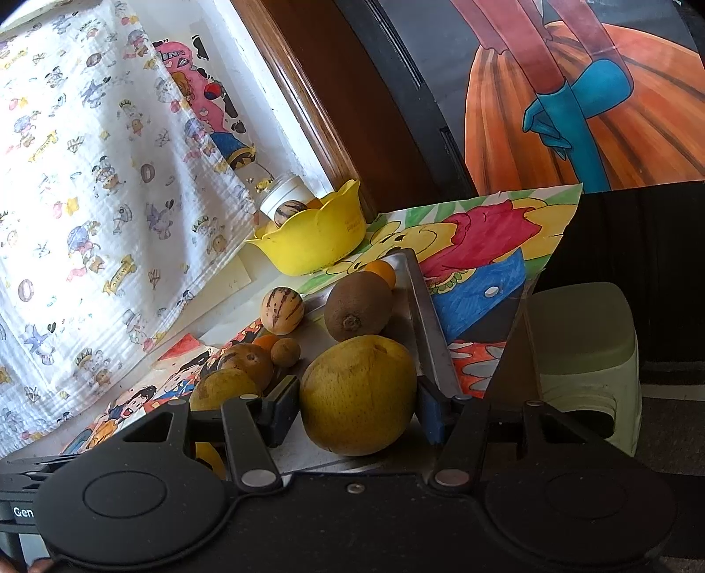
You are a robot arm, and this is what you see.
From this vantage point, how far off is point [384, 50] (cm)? It's about 58 cm away.
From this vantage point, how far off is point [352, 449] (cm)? It's about 12 cm away.
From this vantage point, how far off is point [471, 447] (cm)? It's about 7 cm away.
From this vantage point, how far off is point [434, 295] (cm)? It's about 25 cm away.
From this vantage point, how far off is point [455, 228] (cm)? It's about 41 cm away.
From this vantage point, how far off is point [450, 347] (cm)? It's about 19 cm away.
